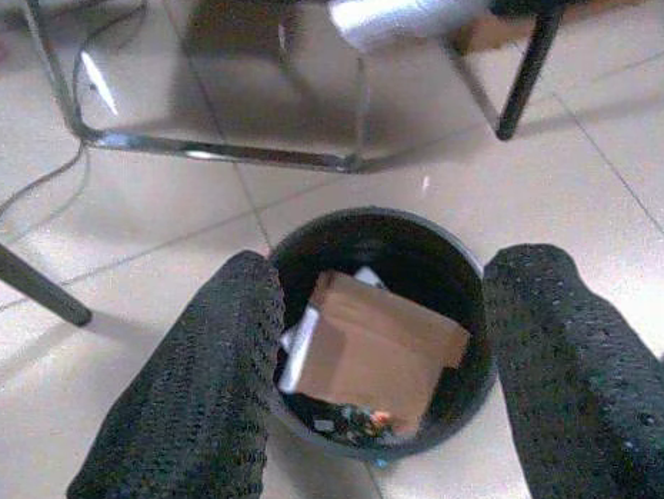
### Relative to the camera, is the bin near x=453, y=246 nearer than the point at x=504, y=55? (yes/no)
yes

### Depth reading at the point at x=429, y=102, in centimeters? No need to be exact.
97cm

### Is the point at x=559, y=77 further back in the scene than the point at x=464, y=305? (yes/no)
yes

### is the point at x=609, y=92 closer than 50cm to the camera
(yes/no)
no

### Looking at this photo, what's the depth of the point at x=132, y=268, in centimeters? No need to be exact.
86cm

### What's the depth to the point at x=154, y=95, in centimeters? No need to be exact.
97cm

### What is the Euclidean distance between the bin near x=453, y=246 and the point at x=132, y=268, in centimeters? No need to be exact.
49cm

